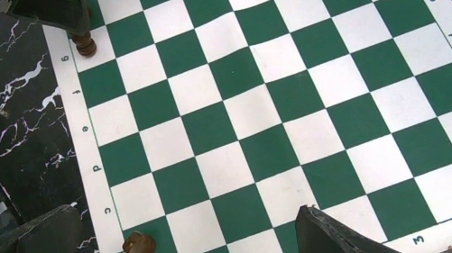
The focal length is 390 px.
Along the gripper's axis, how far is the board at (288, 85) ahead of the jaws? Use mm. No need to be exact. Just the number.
172
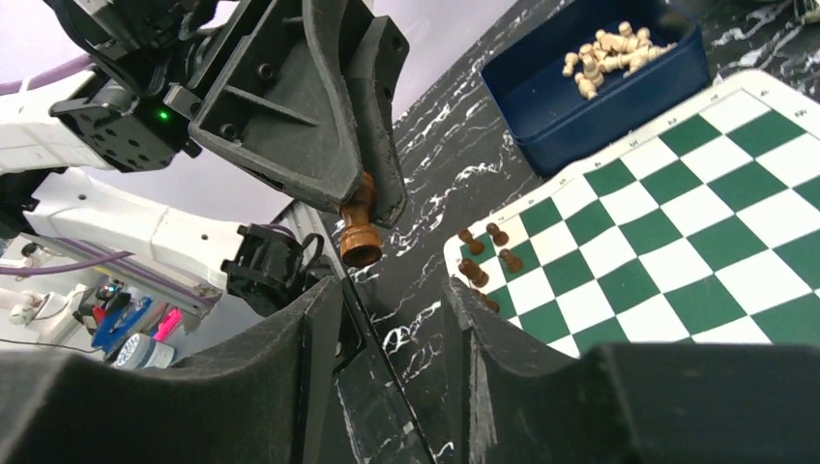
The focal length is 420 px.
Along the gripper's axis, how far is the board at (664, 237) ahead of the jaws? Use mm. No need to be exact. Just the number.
129
